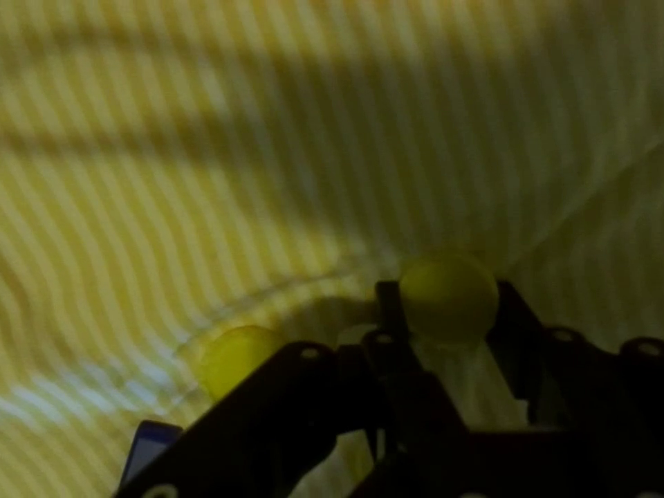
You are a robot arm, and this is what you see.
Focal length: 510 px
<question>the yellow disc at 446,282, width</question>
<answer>29mm</answer>
